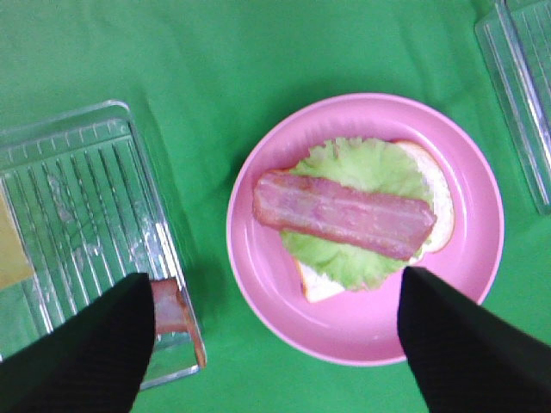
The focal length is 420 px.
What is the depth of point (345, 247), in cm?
32.2
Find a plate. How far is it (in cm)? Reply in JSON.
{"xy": [347, 329], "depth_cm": 34.0}
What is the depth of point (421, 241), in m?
0.318
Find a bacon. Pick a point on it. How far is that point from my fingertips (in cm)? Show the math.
Where the fingertips would meet: at (273, 299), depth ≈ 12.1 cm
Bacon: at (391, 225), depth ≈ 31.7 cm
Forward = object depth − fingertip depth = 31.7 − 12.1 = 19.6 cm
Right of the fingertips ≈ 8.8 cm
Down from the fingertips ≈ -0.3 cm
Straight-line distance = √(forward² + right² + down²) = √(19.6² + 8.8² + (-0.3)²) = 21.5 cm
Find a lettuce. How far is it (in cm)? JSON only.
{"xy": [372, 165], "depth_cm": 32.1}
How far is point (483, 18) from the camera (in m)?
0.349
